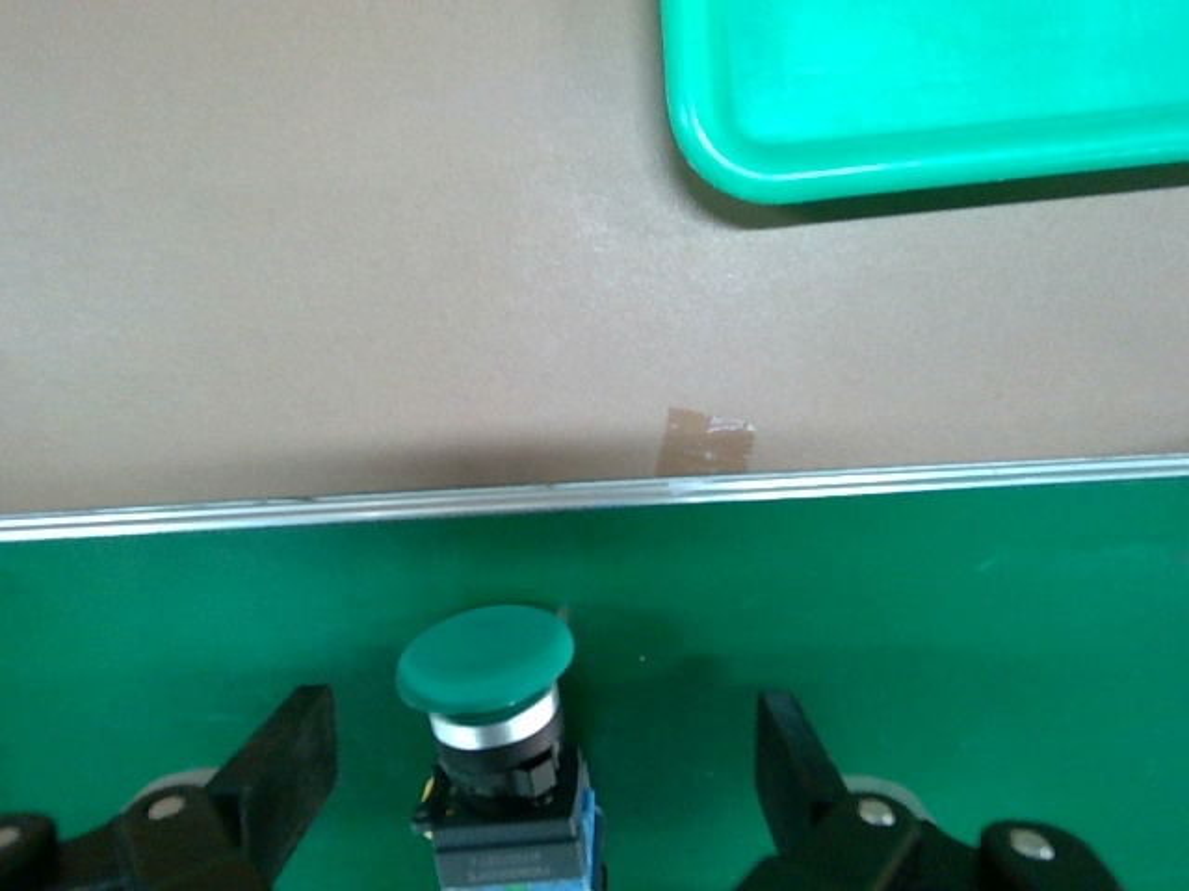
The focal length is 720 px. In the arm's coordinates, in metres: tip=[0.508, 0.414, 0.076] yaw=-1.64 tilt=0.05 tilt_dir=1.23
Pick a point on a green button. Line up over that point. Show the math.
Green button: pixel (489, 723)
Where the gripper would land: (551, 710)
Gap right in the image: about -0.012 m
Gap up in the image: about 0.003 m
Image right, in the arm's axes = (cos(yaw), sin(yaw)) = (cos(-1.64), sin(-1.64)) = (-0.069, -0.998)
Image up, in the arm's axes = (-sin(yaw), cos(yaw)) = (0.998, -0.069)
Move = gap right * image right + gap up * image up = -0.012 * (-0.069, -0.998) + 0.003 * (0.998, -0.069) = (0.004, 0.012) m
Target = tip + move = (0.508, 0.414) + (0.004, 0.012) = (0.512, 0.426) m
Distance to move = sqrt(0.004^2 + 0.012^2) = 0.013 m
Lined up to begin with (within 0.02 m)? 0.013 < 0.02, so yes
